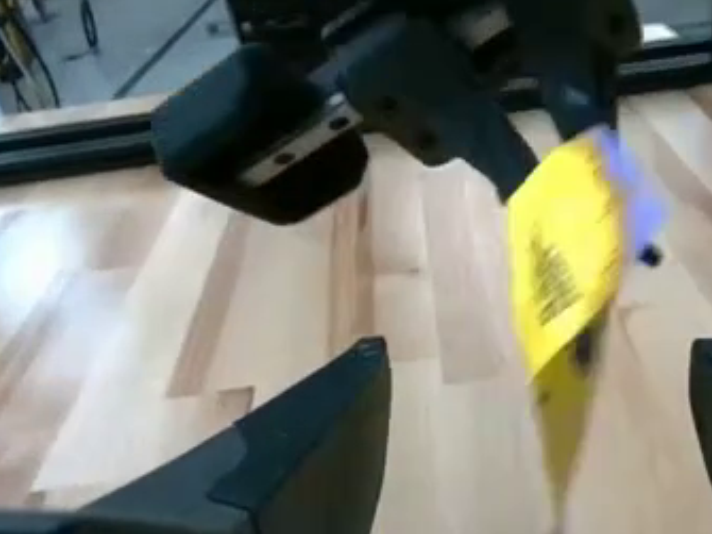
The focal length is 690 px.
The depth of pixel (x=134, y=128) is 24.4 in.
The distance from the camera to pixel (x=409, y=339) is 13.4 in.
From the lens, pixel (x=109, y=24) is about 171.7 in away.
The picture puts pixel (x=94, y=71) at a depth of 144.6 in.
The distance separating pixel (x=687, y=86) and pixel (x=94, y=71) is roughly 141.7 in.
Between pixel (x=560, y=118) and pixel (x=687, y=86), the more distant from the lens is pixel (x=687, y=86).
